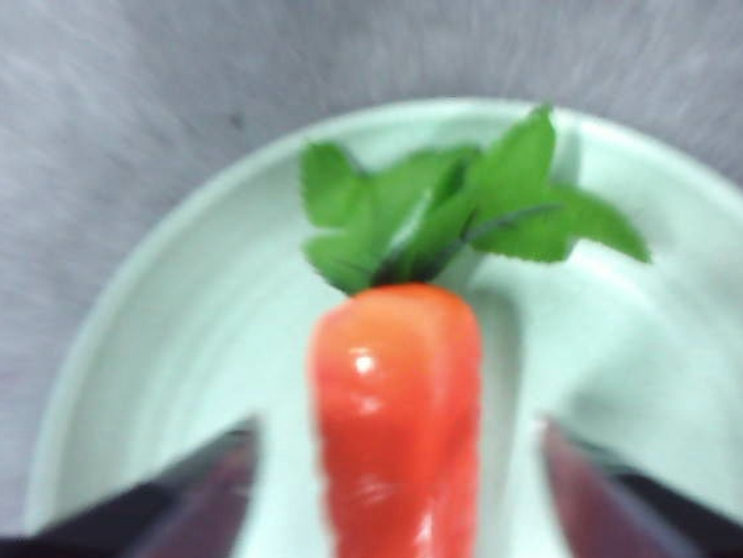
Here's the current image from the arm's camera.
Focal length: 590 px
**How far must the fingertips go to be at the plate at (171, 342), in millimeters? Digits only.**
83

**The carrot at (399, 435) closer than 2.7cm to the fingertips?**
Yes

